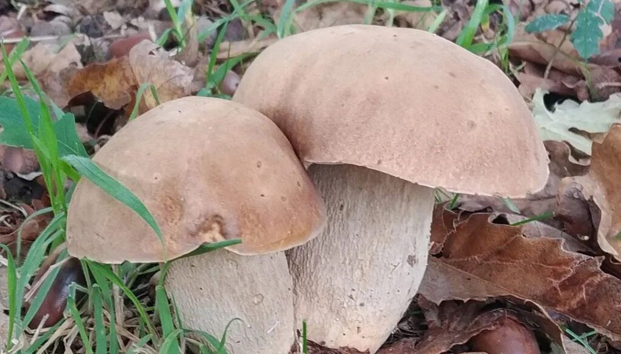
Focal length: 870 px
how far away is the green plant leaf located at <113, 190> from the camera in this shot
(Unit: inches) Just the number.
11.0
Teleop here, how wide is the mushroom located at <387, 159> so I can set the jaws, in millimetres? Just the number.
116
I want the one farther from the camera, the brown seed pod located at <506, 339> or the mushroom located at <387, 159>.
brown seed pod
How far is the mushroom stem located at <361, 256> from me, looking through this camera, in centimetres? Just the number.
34.3
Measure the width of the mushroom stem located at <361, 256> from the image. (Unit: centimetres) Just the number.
5.4
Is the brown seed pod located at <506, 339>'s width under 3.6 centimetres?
Yes.
